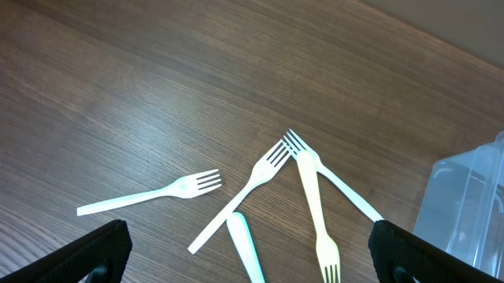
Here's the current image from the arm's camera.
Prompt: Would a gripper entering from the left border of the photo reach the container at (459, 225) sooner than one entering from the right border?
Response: No

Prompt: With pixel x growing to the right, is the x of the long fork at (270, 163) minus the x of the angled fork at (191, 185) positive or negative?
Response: Positive

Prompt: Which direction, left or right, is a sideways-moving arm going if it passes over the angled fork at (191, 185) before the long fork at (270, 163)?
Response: Right

